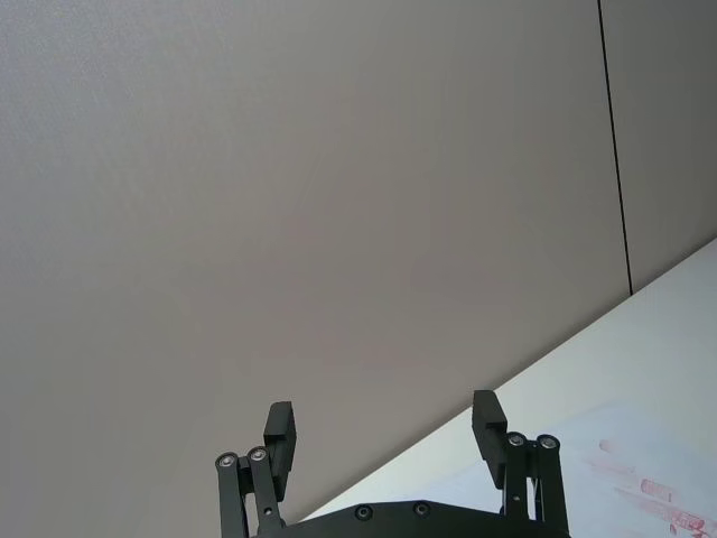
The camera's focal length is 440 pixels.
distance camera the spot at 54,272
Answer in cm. about 27.5 cm
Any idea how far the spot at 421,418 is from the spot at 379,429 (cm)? about 4.9 cm
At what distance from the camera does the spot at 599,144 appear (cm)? about 51.0 cm
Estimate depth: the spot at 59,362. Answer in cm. about 28.4 cm
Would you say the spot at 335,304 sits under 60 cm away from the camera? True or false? true
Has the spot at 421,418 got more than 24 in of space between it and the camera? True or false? false
